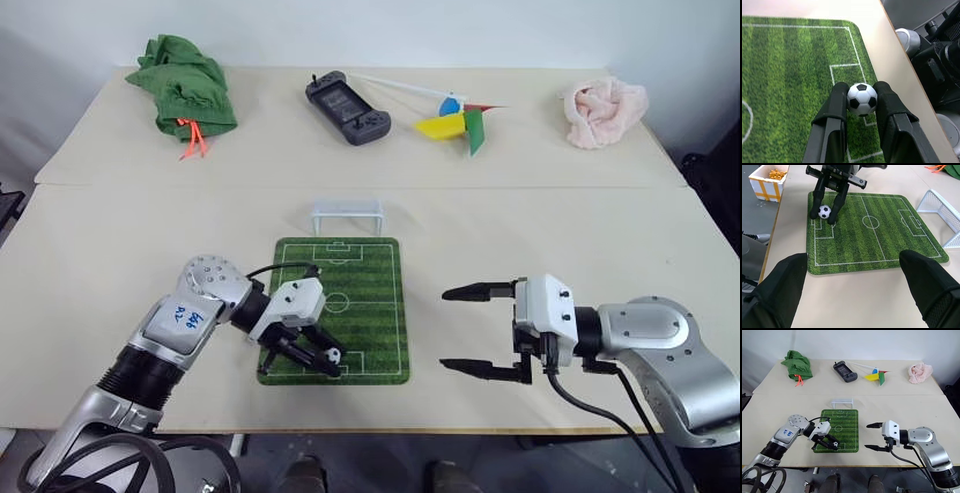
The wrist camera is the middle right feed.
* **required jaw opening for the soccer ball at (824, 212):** 18 mm
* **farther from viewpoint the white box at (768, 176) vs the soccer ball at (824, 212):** the white box
